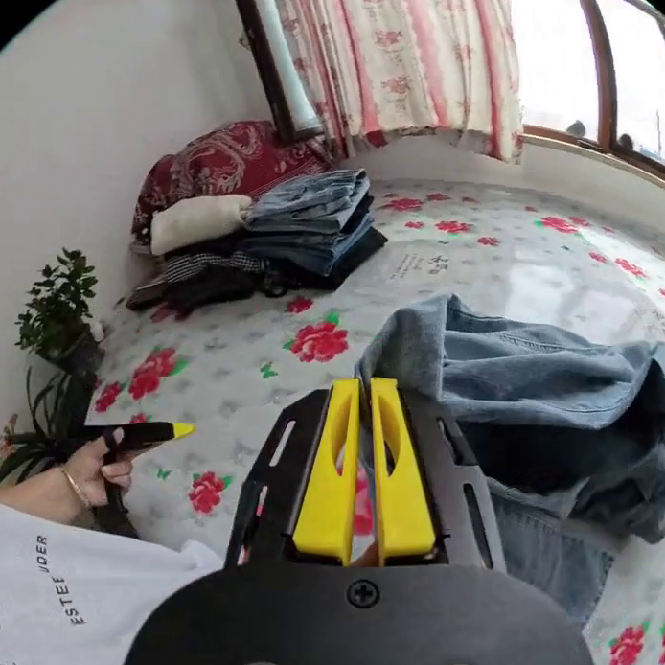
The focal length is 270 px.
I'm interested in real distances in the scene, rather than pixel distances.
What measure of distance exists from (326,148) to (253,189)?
0.737 metres

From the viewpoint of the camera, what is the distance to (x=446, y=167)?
1643 mm

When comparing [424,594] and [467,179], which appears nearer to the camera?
[424,594]

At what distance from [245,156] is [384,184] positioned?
0.977 meters

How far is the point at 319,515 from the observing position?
0.192 feet

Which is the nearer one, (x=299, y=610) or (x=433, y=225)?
(x=299, y=610)

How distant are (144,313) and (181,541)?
1225mm

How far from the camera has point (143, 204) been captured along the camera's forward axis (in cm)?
143.0

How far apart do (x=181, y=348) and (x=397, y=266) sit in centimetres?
80.6

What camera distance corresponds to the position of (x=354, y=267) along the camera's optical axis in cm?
95.9

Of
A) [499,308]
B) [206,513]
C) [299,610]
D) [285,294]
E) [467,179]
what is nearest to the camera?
[299,610]

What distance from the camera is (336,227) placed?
30.41 inches

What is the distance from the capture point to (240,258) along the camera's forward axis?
0.948m

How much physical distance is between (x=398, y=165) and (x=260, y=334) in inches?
67.91

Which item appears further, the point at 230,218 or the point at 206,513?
the point at 230,218

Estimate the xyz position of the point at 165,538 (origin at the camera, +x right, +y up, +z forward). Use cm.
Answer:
(-34.7, -38.0, 37.3)

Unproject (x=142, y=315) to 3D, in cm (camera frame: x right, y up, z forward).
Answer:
(-98.8, 12.8, 123.4)

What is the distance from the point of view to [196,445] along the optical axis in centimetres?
53.8

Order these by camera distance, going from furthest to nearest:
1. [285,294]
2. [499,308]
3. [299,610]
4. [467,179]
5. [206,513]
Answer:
1. [467,179]
2. [285,294]
3. [499,308]
4. [206,513]
5. [299,610]

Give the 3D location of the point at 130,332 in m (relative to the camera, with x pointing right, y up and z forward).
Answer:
(-0.989, 0.047, 1.138)

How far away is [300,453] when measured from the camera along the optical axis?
0.078 m

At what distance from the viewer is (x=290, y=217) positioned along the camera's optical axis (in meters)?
0.815

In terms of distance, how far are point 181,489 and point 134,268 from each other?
1.716 metres
